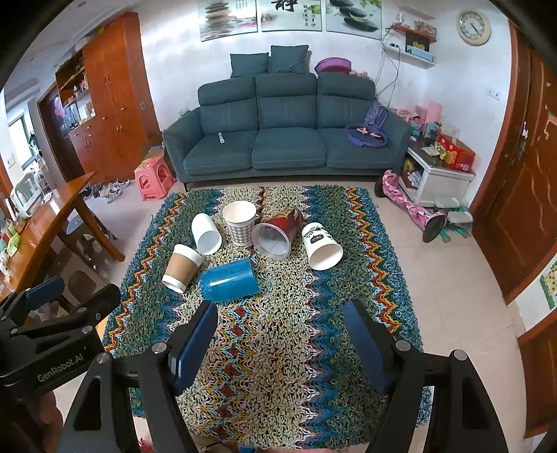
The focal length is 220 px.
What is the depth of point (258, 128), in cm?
185.5
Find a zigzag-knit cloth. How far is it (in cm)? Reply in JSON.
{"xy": [281, 378], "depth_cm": 29.6}
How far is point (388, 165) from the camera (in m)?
1.49
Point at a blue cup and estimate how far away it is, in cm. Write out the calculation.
Pixel: (230, 280)
Edges: (223, 264), (233, 298)
Size in the image = √((233 - 223)² + (298 - 264)²) = 35 px
Physical size ≈ 6.3 cm
Depth = focal length × physical size / size in the image = 220 × 6.3 / 35 = 39.6 cm
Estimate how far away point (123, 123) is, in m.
1.59
